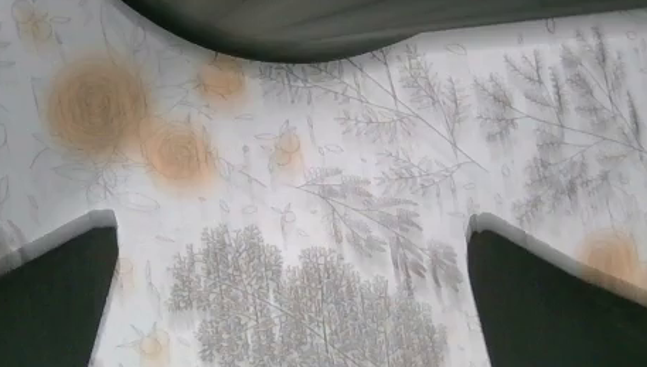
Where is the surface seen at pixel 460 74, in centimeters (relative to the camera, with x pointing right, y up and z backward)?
(6.8, 5.4, -30.0)

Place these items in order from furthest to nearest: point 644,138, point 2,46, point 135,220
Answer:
1. point 644,138
2. point 135,220
3. point 2,46

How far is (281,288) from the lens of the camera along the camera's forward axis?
1.010 feet

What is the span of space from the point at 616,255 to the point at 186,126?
24.8 cm

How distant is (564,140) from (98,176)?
9.25 inches

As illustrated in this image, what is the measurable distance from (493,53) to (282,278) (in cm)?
15.3

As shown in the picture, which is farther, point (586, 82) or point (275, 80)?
point (586, 82)

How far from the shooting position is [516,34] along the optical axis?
0.989 feet

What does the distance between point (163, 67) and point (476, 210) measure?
173 mm

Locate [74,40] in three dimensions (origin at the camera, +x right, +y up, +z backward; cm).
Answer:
(-10.8, 6.2, -25.7)

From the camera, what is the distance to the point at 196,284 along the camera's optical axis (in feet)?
0.976

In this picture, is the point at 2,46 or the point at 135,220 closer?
the point at 2,46

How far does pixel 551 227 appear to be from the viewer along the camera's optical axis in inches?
13.17

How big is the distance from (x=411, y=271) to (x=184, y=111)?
14.2 centimetres

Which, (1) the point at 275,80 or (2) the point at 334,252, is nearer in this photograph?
(1) the point at 275,80

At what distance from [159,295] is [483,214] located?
0.170 meters

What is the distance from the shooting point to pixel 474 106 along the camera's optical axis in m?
0.306

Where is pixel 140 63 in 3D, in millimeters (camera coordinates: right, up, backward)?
(-81, 54, -265)

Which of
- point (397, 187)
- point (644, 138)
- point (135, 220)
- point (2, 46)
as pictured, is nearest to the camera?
point (2, 46)

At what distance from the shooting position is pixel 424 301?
1.077 ft

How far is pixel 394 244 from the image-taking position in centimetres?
31.6

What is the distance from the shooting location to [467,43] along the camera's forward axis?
297mm

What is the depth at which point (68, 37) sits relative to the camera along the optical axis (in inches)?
10.07
